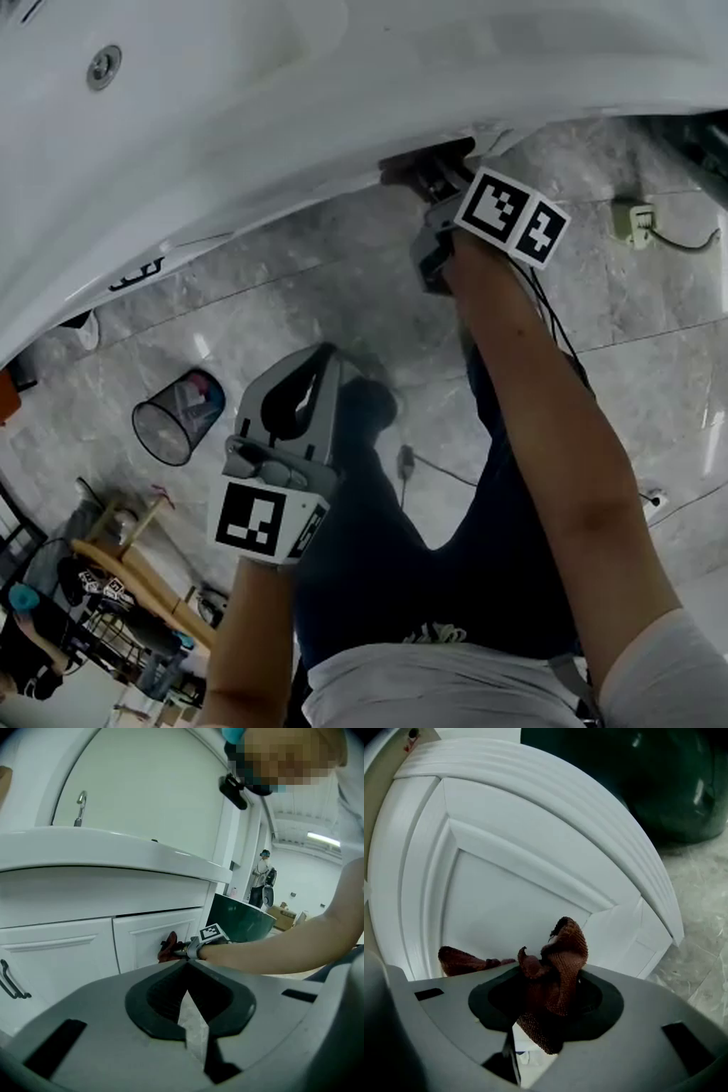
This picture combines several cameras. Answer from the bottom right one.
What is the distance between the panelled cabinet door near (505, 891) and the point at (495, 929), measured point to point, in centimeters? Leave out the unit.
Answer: 3.3
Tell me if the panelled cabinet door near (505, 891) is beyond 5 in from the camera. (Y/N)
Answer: N
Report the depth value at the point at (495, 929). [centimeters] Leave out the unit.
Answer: 8.3
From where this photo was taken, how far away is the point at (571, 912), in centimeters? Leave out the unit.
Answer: 9.3
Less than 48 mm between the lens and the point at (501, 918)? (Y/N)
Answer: N
